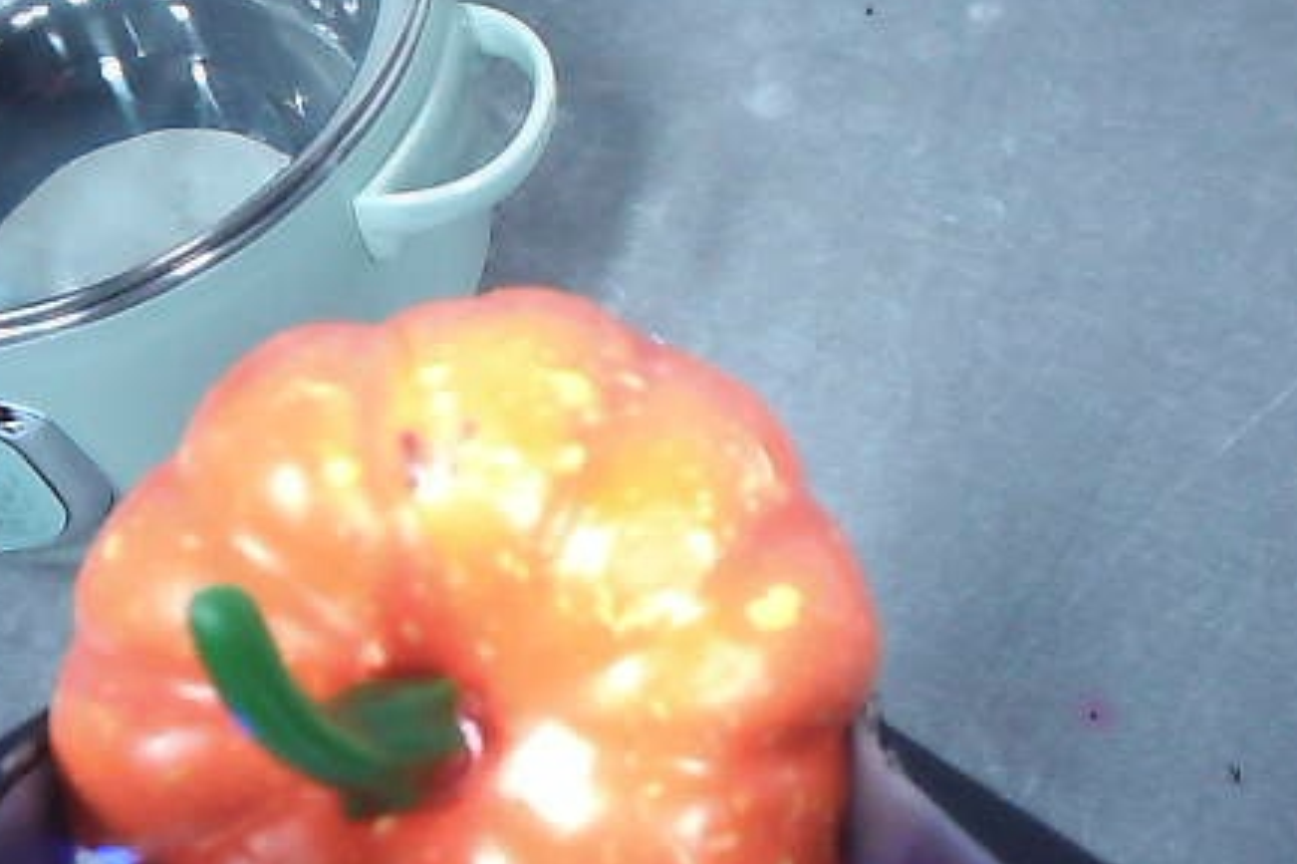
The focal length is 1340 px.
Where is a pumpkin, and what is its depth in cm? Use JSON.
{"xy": [476, 698], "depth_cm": 10.9}
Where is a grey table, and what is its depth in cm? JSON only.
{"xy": [1029, 159], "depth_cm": 47.2}
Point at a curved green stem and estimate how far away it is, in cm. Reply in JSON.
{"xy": [300, 704], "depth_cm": 9.9}
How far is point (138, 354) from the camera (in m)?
0.33
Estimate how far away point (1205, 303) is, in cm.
43.6
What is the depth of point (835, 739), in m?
0.11
